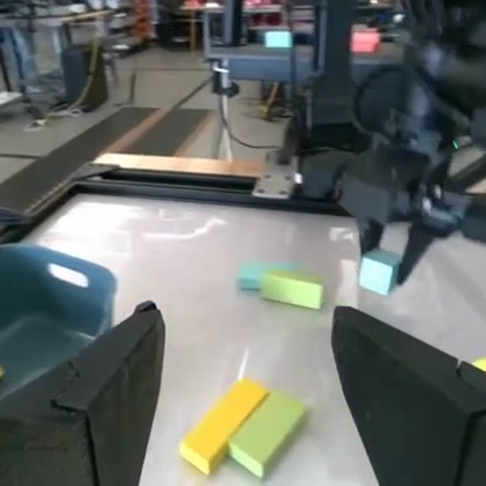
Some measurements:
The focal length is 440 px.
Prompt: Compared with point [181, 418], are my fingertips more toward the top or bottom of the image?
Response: The fingertips are nearer the top of the image than point [181, 418].

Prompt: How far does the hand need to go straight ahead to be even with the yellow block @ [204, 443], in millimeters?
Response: About 140 millimeters, forward only.

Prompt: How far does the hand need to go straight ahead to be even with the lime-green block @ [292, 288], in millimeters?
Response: About 301 millimeters, forward only.

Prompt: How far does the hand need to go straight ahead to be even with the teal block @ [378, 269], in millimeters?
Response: About 269 millimeters, forward only.

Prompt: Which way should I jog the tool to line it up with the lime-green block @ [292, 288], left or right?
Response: Right, no doubt.

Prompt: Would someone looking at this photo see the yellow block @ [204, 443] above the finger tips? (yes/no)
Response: No.

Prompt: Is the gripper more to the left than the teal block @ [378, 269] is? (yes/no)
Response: yes

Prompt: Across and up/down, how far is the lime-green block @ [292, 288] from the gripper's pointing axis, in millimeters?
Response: Shift 70 millimeters right and 133 millimeters down.

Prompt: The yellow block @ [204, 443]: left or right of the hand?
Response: Easy: left.

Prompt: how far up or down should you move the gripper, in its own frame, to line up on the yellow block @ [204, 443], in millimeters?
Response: Go 174 millimeters down.

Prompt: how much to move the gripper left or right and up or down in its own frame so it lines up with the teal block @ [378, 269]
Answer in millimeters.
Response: Move 141 millimeters right and 99 millimeters down.

